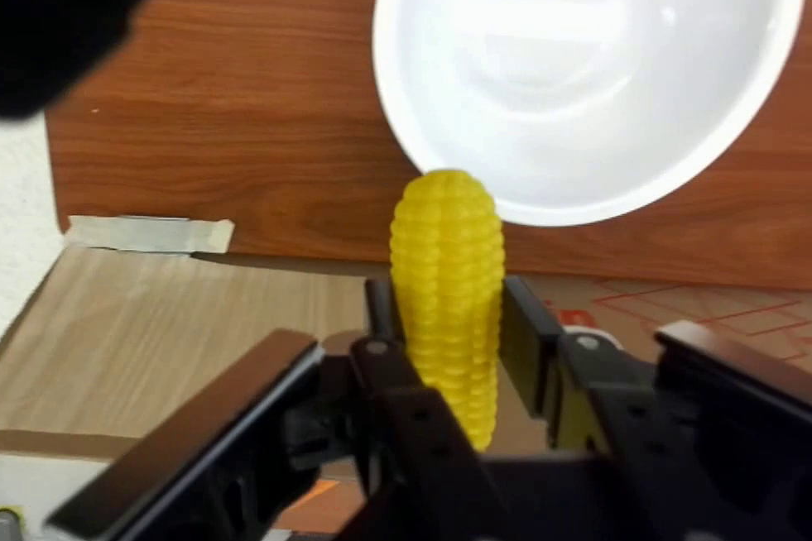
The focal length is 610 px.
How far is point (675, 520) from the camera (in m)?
0.072
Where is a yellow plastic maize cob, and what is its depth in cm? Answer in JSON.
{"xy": [445, 246], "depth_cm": 16.0}
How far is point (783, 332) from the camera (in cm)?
41.7
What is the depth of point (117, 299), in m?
0.412
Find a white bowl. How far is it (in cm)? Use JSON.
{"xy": [578, 65], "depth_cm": 38.6}
